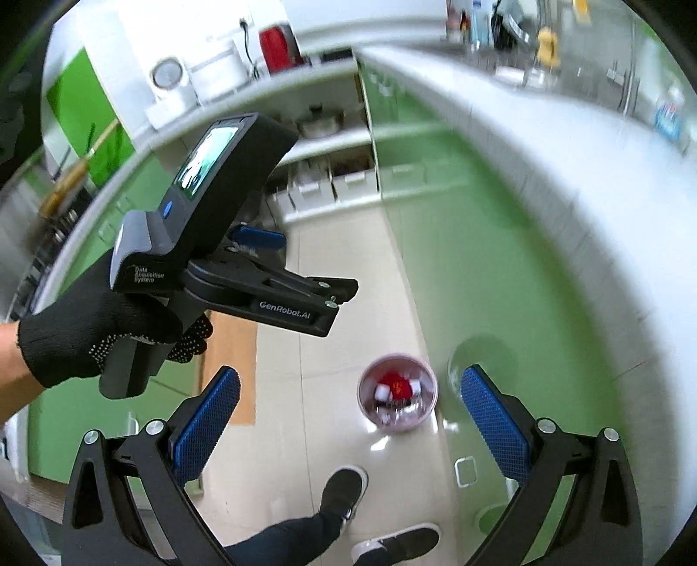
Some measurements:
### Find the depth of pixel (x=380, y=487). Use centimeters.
67.3 cm.

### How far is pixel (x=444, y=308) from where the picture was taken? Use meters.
0.514 m.

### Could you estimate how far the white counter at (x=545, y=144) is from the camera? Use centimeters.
11.7 cm.

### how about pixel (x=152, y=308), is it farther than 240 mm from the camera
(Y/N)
N.

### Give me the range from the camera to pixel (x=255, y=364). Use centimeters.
99.3 cm.

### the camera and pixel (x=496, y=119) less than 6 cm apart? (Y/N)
N.

